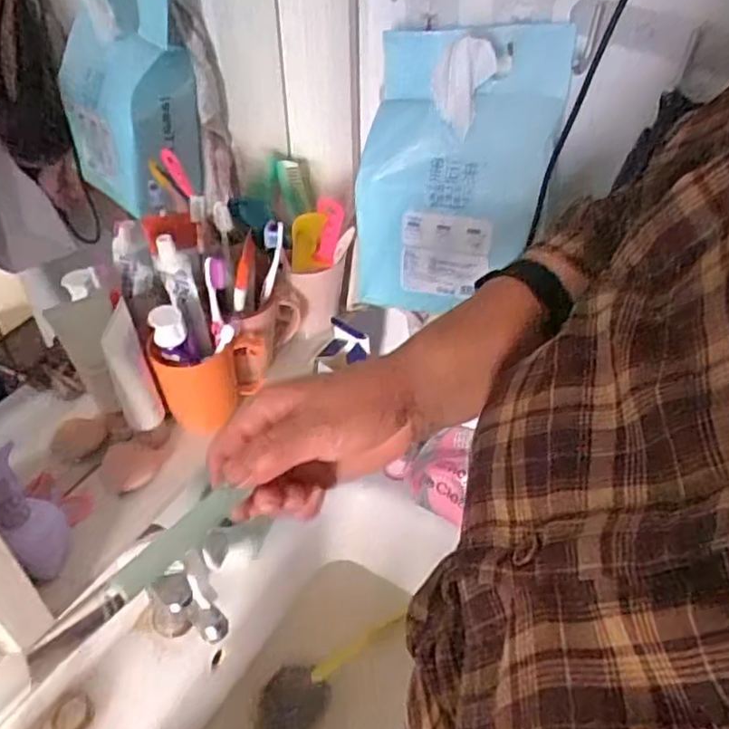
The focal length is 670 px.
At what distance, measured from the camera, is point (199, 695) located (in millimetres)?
828

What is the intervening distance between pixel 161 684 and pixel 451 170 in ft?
2.229

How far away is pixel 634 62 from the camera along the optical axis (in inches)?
21.21

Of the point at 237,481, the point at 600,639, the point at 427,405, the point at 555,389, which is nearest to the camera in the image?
the point at 600,639

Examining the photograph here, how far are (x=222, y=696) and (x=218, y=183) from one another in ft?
2.127

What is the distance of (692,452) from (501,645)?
9.7cm

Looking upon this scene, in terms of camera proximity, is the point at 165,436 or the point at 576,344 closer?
the point at 576,344

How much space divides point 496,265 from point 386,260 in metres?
0.112

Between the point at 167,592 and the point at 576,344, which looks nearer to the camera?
the point at 576,344

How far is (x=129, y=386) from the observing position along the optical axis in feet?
2.142

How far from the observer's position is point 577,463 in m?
0.254

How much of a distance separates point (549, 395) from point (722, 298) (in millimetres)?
75

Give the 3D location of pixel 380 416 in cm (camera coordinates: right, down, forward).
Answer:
(0.8, 2.6, 34.6)

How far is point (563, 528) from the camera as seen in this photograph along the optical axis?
0.792ft

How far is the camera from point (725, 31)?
1.711 ft

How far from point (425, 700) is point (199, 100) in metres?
0.698

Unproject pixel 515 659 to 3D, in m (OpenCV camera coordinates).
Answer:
(0.053, 0.103, 0.236)

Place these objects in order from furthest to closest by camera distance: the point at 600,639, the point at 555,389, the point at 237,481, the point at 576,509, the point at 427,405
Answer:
the point at 427,405 → the point at 237,481 → the point at 555,389 → the point at 576,509 → the point at 600,639

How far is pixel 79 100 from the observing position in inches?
33.22

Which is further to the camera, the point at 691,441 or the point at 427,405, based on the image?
the point at 427,405

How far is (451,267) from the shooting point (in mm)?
673

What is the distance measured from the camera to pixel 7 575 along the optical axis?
509mm

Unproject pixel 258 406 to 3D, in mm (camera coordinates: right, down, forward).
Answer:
(-54, 21, 342)
